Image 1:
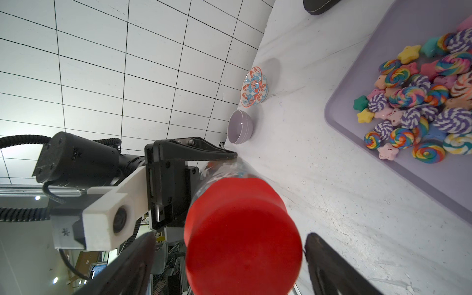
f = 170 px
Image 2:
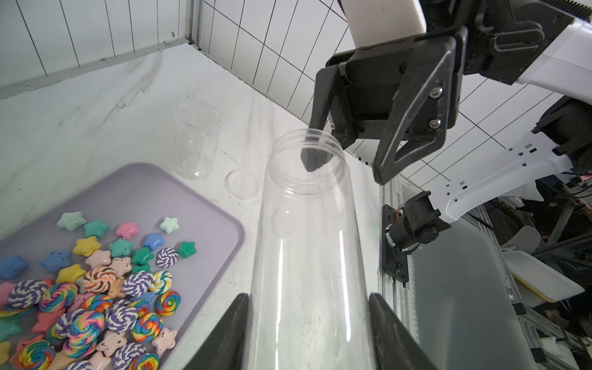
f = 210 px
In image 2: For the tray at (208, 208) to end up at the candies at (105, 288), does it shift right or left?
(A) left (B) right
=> A
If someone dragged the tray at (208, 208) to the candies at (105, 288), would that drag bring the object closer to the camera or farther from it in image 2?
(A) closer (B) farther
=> A
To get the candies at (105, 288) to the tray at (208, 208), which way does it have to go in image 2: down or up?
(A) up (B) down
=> A
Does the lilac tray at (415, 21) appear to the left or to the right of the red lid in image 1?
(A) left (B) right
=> B
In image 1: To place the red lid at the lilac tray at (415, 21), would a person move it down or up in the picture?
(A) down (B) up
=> B
